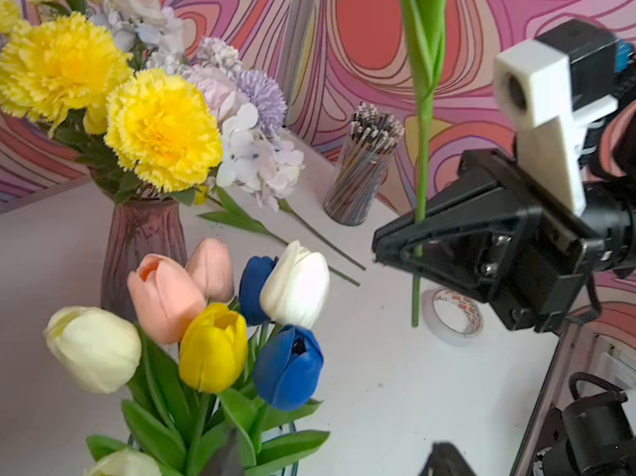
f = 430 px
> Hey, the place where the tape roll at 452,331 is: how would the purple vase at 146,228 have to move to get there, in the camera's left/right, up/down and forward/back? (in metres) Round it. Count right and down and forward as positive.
0.37, 0.14, 0.21
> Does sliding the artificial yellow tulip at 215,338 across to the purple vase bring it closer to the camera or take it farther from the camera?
farther
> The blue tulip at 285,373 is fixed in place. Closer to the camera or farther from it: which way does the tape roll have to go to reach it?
closer
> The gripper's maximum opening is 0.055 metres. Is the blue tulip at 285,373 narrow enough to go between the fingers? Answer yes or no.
Yes.
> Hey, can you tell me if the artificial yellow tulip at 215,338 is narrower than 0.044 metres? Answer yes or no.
Yes.
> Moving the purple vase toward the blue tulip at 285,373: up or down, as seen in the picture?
down
